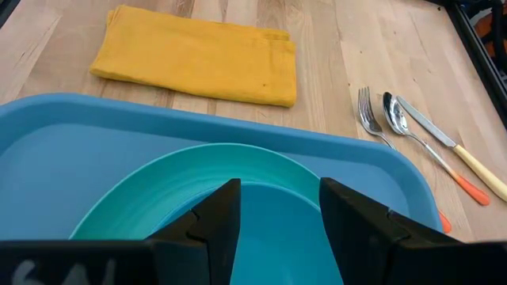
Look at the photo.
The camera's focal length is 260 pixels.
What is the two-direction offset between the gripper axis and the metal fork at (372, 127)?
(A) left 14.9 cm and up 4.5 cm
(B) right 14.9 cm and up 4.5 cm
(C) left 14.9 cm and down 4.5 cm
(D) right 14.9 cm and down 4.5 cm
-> D
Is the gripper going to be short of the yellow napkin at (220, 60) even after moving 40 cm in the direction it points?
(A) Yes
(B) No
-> B
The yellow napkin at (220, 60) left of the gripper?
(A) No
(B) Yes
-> B
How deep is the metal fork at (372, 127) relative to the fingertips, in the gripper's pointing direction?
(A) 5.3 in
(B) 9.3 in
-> B
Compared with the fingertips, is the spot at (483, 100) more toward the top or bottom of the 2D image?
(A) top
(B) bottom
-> A
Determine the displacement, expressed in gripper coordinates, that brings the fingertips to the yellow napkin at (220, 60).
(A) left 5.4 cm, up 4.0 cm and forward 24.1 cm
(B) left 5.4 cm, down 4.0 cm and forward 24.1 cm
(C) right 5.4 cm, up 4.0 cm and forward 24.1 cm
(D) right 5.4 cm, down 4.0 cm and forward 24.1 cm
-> A
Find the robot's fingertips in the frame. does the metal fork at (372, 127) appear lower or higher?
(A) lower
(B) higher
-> B
